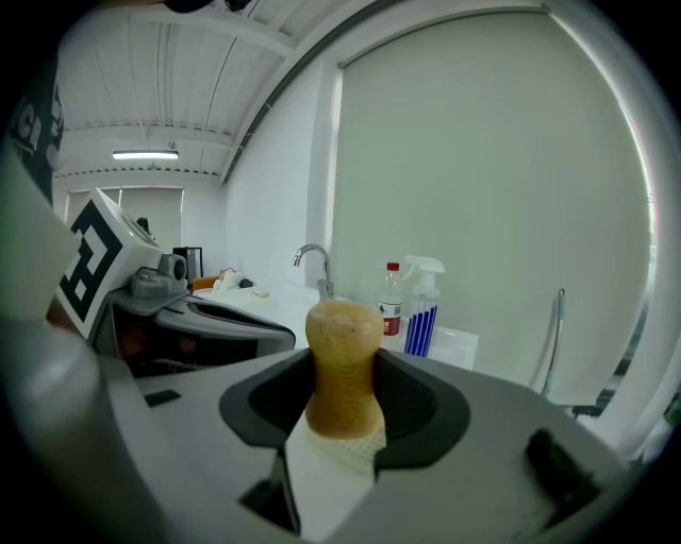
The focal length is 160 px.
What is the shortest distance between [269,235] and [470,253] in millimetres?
1282

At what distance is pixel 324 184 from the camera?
2.845 feet

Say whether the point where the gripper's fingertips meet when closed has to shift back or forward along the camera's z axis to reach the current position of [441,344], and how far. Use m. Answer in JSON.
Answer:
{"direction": "forward", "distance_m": 0.263}

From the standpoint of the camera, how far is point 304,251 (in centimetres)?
53.7

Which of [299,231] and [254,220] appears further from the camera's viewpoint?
[254,220]

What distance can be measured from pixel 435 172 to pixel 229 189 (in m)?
3.84

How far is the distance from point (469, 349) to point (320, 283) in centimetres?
48.1

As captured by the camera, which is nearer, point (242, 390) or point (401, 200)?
point (242, 390)

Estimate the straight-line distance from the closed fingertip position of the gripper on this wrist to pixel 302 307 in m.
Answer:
0.60

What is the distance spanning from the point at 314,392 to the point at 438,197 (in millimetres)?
690

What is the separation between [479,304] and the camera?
0.47 meters

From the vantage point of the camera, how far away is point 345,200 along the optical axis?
0.84 metres

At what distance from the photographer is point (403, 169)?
60.8cm

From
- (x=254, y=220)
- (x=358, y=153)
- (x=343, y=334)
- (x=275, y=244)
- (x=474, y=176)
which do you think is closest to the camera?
(x=343, y=334)

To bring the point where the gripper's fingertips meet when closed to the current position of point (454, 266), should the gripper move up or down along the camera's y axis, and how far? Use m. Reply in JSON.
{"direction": "up", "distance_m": 0.076}

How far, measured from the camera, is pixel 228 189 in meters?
2.85

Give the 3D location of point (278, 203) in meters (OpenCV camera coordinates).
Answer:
(-0.479, -0.506, 1.076)

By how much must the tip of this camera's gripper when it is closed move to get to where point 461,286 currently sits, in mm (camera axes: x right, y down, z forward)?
(436, -2, 404)

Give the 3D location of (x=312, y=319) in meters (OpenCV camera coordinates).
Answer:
(-0.022, 0.032, 0.106)

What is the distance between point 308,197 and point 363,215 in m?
0.32

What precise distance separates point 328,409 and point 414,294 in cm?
29.4

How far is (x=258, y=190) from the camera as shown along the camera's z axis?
4.643 feet

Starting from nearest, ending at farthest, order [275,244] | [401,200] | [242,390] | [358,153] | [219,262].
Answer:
1. [242,390]
2. [401,200]
3. [358,153]
4. [275,244]
5. [219,262]

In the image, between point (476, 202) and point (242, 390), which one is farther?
point (476, 202)

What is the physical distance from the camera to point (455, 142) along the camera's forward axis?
44.6cm

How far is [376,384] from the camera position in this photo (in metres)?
0.10

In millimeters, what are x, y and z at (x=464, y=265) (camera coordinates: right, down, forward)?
(433, -26, 498)
